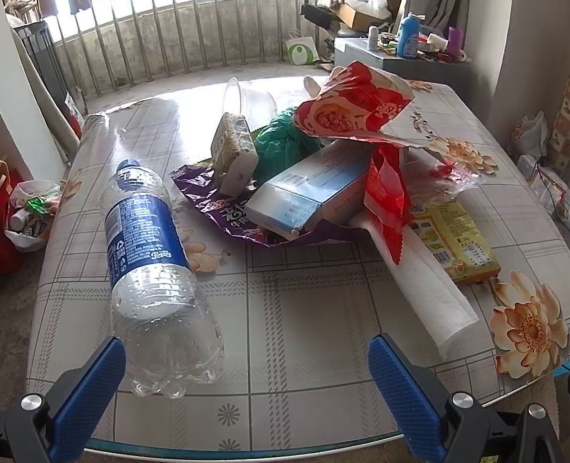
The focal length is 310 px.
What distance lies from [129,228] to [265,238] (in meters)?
0.11

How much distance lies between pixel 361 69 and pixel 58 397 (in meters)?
0.33

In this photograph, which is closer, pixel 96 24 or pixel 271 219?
pixel 271 219

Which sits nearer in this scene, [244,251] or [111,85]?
[244,251]

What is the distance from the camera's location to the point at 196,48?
6.522 ft

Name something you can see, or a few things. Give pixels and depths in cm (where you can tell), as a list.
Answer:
- clear plastic bottle (152, 267)
- purple wrapper (227, 212): 28.8 cm
- crinkled red snack bag (351, 106): 29.2 cm

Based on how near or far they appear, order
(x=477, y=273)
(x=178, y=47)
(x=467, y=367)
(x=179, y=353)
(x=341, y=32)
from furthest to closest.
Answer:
(x=178, y=47)
(x=341, y=32)
(x=477, y=273)
(x=467, y=367)
(x=179, y=353)

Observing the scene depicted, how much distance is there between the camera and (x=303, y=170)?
0.920ft

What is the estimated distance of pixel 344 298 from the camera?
0.23m

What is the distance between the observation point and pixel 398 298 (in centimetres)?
23.1

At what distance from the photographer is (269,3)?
72.42 inches

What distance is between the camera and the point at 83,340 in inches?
7.59

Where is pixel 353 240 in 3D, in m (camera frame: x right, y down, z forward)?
(0.059, 0.007, 0.258)

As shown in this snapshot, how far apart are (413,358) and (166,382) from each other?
16.8cm

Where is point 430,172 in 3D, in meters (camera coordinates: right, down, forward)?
(0.172, -0.071, 0.326)

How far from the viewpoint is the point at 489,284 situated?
237mm

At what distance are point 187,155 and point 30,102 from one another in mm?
1190

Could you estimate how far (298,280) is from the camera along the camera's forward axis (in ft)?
0.80
